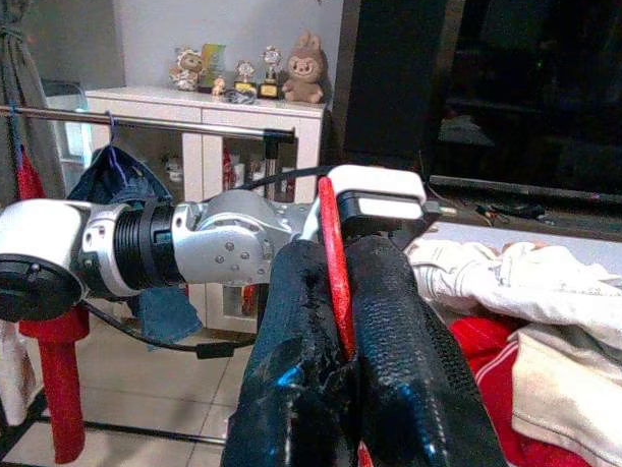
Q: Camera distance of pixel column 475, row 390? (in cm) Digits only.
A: 6.1
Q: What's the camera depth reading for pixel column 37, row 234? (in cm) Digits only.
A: 25.9
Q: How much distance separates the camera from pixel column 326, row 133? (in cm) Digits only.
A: 114.0
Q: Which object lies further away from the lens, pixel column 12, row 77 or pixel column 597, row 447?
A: pixel column 12, row 77
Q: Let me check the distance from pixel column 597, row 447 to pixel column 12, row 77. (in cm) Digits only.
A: 127.2
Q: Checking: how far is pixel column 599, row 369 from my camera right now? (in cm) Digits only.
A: 30.2
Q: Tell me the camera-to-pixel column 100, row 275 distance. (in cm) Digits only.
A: 26.8
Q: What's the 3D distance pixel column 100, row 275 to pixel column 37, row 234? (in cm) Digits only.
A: 4.5
